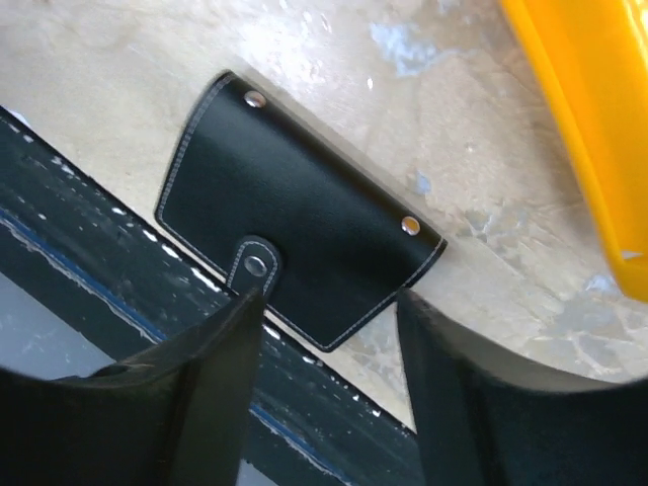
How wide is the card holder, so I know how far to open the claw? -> 10.2 cm
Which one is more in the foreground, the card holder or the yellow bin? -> the yellow bin
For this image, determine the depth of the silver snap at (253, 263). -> 16.6 cm
